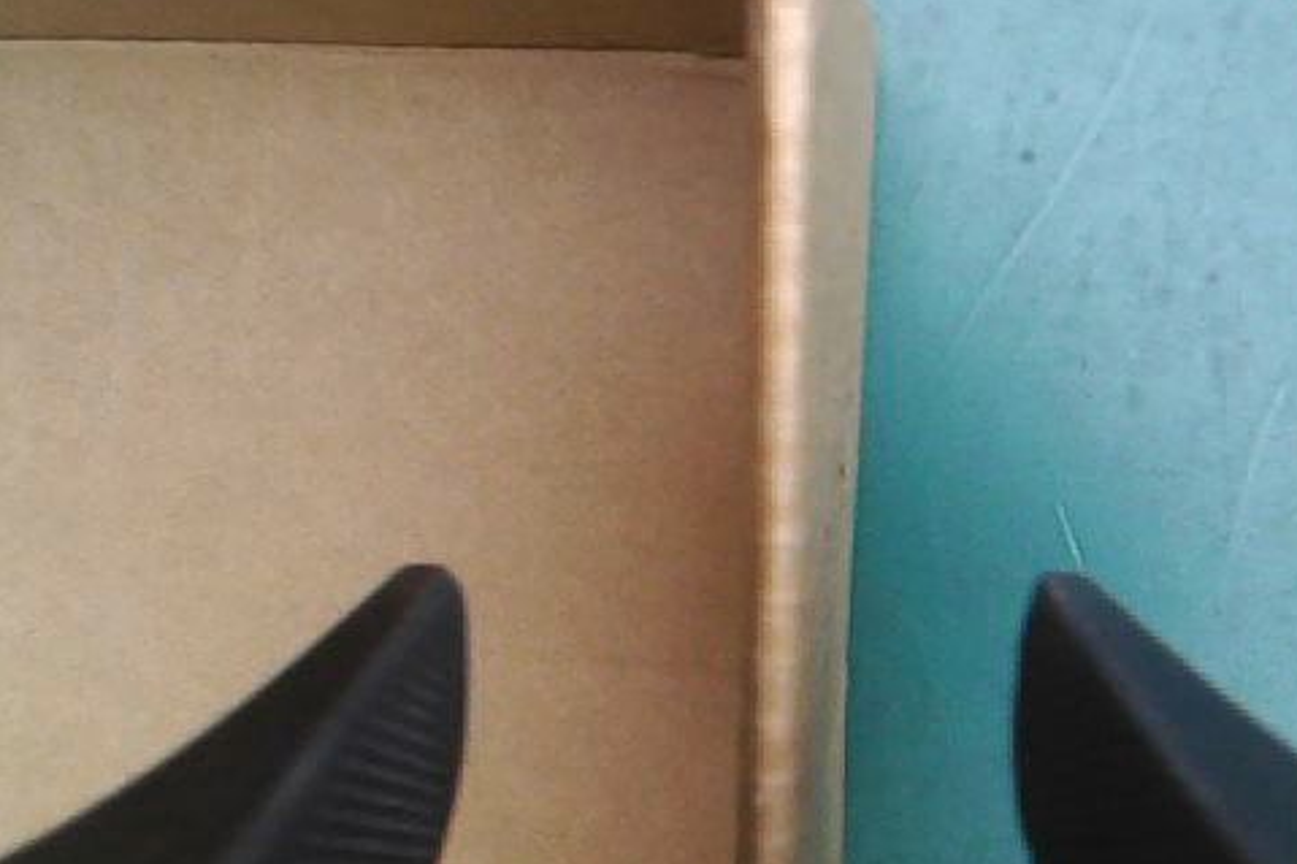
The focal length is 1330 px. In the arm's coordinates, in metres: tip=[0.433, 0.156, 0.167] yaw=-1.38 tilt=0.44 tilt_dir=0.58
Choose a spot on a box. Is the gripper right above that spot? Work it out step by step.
Box: at (364, 185)
Going straight down, the gripper lands at: (738, 665)
Offset right in the picture ≈ -0.072 m
Offset up in the picture ≈ 0.055 m
Picture right, in the arm's axes = (cos(yaw), sin(yaw)) = (cos(-1.38), sin(-1.38)) = (0.190, -0.982)
Picture up, in the arm's axes = (-sin(yaw), cos(yaw)) = (0.982, 0.190)
Move = offset right * picture right + offset up * picture up = -0.072 * (0.190, -0.982) + 0.055 * (0.982, 0.190) = (0.040, 0.081) m
Target = tip + move = (0.433, 0.156) + (0.040, 0.081) = (0.473, 0.237) m
Length of the move = sqrt(0.040^2 + 0.081^2) = 0.090 m
Lined up (within 0.02 m)? 0.090 >= 0.02, so no
